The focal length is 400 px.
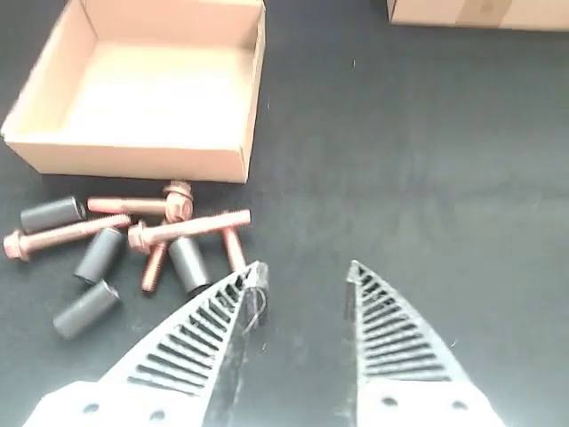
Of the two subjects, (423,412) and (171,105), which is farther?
(171,105)

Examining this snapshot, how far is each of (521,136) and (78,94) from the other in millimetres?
362

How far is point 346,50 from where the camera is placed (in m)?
0.364

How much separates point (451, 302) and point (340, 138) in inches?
5.69

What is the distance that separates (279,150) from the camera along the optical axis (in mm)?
306

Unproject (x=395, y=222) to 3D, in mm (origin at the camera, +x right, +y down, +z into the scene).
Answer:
(70, 6, 277)

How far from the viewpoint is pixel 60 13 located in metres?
0.379

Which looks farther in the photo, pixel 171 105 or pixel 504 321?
pixel 171 105

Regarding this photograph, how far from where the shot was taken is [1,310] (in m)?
0.247

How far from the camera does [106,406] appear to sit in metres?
0.072

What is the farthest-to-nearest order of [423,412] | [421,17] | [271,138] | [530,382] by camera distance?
[421,17] → [271,138] → [530,382] → [423,412]

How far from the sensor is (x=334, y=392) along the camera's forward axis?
226 millimetres

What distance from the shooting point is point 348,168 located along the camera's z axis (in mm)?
300

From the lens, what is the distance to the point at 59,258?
263 millimetres

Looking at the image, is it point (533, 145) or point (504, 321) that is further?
point (533, 145)

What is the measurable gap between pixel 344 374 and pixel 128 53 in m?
0.317

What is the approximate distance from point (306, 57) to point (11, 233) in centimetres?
26.7

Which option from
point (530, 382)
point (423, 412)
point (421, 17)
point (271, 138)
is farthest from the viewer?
point (421, 17)

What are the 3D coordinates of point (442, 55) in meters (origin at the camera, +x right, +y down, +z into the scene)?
(0.134, -0.143, 0.365)

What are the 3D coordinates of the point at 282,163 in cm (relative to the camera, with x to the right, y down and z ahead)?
(-0.9, -3.8, 30.1)

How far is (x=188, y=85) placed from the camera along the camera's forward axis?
0.341m

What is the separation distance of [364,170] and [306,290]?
103 mm

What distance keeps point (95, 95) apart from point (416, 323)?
0.329 metres
